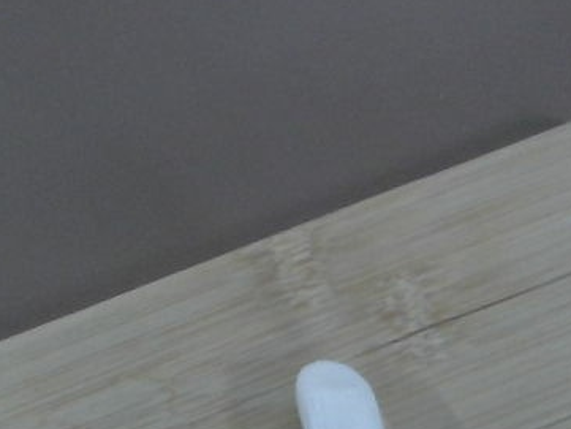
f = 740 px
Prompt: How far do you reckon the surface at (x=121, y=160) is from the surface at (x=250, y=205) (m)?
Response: 0.036

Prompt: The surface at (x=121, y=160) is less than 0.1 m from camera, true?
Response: No

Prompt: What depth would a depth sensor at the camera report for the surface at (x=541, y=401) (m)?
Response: 0.168

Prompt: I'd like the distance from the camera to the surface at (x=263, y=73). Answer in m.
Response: 0.197

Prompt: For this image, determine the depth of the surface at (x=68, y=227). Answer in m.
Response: 0.194

